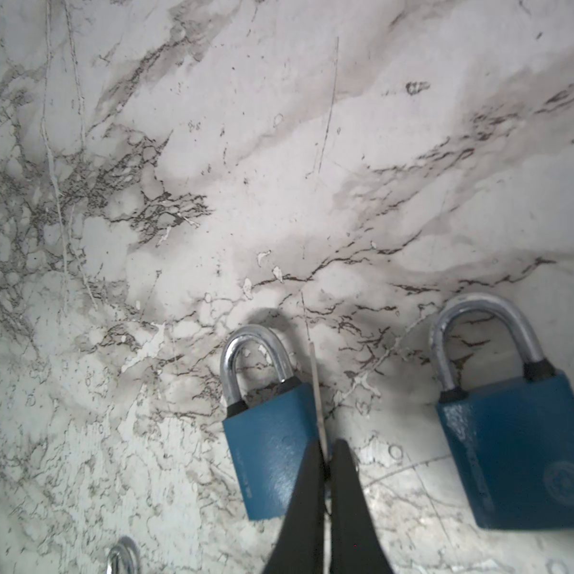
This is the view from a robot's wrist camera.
Is the small blue padlock seen at column 535, row 479 wider than a width of 80 millimetres? Answer yes or no.
=> No.
i want the small blue padlock seen at column 535, row 479 where the steel shackle seen at column 497, row 305 is. how far left/right, up/down and forward/back in camera terms?
=> Left by 2 millimetres; up by 42 millimetres; forward by 16 millimetres.
